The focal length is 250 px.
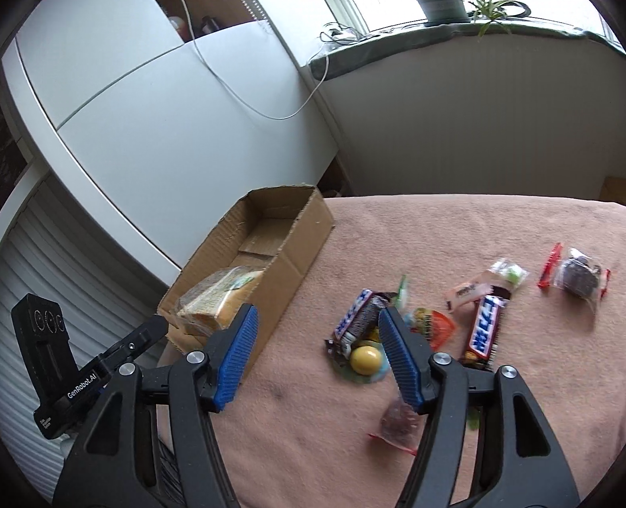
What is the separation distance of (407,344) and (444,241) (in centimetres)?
19.7

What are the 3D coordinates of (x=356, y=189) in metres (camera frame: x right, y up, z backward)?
(0.166, 0.247, -0.907)

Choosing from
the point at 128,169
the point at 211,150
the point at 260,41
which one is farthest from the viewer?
the point at 260,41

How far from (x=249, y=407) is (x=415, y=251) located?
247mm

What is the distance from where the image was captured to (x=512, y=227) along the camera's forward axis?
8.00 inches

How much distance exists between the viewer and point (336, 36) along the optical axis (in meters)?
0.66

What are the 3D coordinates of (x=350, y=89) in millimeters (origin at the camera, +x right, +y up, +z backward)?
(106, 472, -583)

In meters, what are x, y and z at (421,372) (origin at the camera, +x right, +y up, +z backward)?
(0.035, -0.039, -0.068)

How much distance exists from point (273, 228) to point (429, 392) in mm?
366

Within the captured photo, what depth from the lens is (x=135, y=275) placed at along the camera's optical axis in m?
0.42

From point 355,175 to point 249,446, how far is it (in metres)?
0.85

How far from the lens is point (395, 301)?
0.21 m

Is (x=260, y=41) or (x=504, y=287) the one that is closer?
(x=504, y=287)

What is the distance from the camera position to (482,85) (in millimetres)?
389

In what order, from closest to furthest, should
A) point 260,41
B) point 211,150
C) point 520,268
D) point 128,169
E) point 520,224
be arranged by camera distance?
point 520,268 < point 520,224 < point 128,169 < point 211,150 < point 260,41

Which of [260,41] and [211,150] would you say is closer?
[211,150]

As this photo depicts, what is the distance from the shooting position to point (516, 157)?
480mm

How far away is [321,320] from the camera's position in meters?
0.26

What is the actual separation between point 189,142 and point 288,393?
0.43 m

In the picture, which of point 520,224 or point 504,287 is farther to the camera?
point 520,224

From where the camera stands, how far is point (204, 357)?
0.07 m

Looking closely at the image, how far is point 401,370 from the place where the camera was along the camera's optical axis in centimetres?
7.9

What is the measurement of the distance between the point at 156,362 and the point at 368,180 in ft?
2.85
